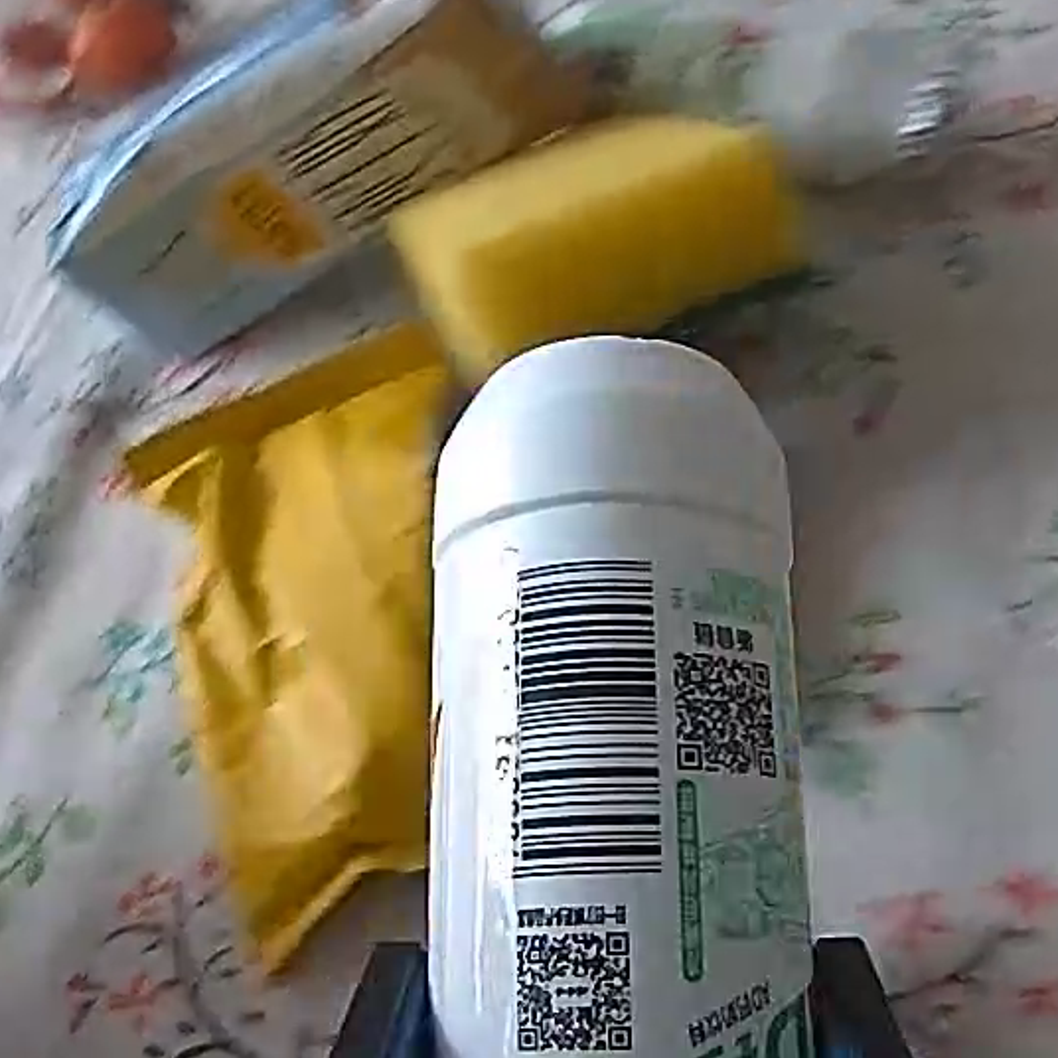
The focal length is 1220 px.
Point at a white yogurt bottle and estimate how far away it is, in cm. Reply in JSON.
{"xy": [618, 895], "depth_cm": 10.1}
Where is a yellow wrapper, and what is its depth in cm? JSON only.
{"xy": [301, 484], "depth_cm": 23.1}
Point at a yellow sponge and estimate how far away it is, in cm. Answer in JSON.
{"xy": [630, 226], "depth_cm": 18.3}
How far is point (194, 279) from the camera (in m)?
0.259
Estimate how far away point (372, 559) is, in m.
0.210
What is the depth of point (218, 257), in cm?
25.6
